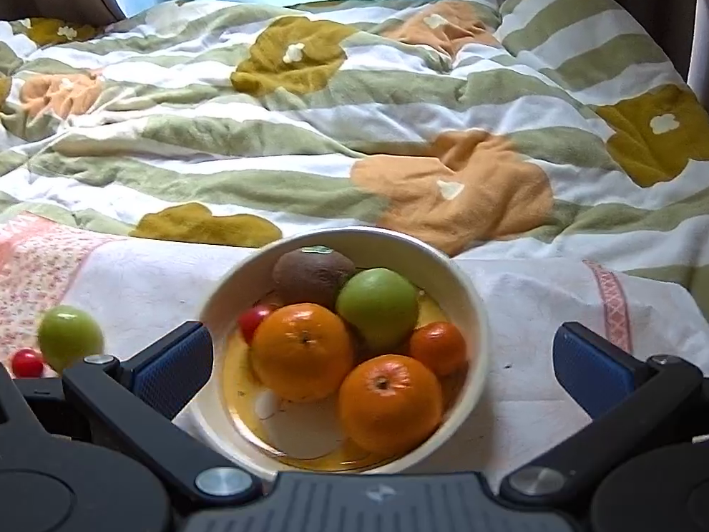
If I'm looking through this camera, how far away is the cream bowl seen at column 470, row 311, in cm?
Close to 33 centimeters.
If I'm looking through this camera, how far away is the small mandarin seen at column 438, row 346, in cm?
Close to 31 centimeters.
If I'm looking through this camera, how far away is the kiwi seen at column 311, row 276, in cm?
Close to 35 centimeters.
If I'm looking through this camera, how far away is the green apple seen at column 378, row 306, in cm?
Close to 32 centimeters.
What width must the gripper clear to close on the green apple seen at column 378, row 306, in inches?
I'd put it at 2 inches.
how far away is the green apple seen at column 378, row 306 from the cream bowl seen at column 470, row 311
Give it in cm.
That's roughly 6 centimeters.
